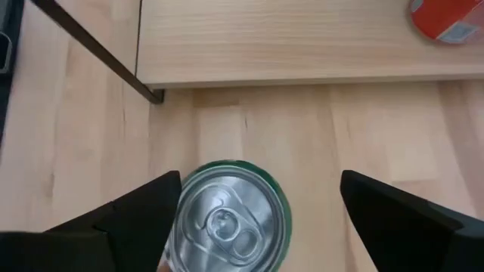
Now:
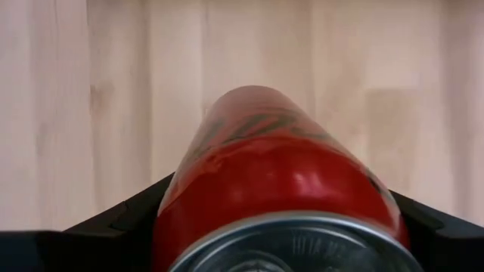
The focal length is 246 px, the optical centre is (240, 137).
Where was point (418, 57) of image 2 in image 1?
[432, 150]
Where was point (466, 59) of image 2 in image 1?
[477, 151]
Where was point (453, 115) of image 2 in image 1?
[478, 203]
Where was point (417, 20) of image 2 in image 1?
[424, 120]
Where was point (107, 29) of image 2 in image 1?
[164, 134]
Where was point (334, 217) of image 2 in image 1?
moved
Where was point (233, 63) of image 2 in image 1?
[269, 160]
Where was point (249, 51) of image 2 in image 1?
[283, 149]
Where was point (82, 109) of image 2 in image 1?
hidden
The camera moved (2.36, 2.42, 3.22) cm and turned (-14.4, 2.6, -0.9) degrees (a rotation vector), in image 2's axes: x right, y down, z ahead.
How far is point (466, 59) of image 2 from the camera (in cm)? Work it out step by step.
Same point in image 1: (477, 151)
Lens distortion: small
With the camera's turn undone = (477, 151) rotated by (14.4, -2.6, 0.9) degrees = (460, 93)
Shift in y = 93 − 59 = 34 px
Pixels from centre = 93 − 137 = -44 px
Depth = (focal length × move down − pixels from centre × move ahead) / shift = (246 × 2.42 − (-44) × 3.22) / 34 = (595.32 − (-141.68)) / 34 = 737 / 34 = 21.7 cm
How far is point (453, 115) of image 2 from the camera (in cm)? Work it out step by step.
Same point in image 1: (478, 203)
Lens distortion: small
With the camera's turn undone = (478, 203) rotated by (14.4, -2.6, 0.9) degrees = (449, 142)
Shift in y = 142 − 115 = 27 px
Pixels from centre = 142 − 137 = 5 px
Depth = (focal length × move down − pixels from centre × move ahead) / shift = (246 × 2.42 − 5 × 3.22) / 27 = (595.32 − 16.1) / 27 = 579.22 / 27 = 21.5 cm
